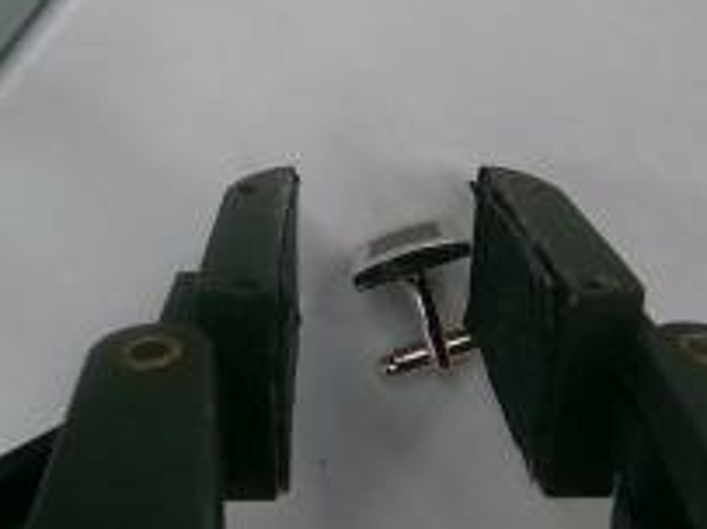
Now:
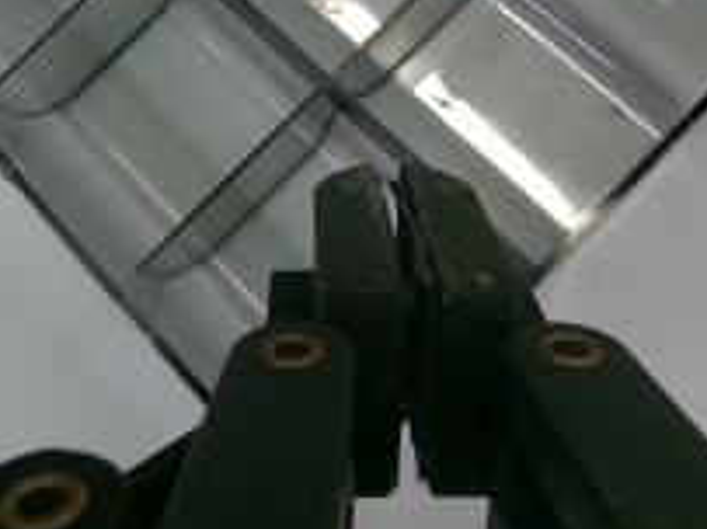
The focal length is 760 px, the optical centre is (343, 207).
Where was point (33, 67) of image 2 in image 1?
out of view
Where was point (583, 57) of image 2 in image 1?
out of view
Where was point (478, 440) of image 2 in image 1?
on the gripper
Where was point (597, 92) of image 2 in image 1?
out of view
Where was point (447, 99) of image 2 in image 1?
out of view
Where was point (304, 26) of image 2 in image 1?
out of view
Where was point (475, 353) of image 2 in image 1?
on the gripper
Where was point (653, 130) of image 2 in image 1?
out of view
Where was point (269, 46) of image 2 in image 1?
out of view
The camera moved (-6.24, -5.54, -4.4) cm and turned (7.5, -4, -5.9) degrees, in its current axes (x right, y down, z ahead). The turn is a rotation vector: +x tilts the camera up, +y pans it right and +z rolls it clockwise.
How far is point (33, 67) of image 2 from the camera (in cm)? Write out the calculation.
Match in image 1: out of view, so can't triangulate
Depth by eye ≈ 18.3 cm
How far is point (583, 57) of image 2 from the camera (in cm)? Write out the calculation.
Match in image 1: out of view, so can't triangulate
Depth by eye ≈ 18.1 cm
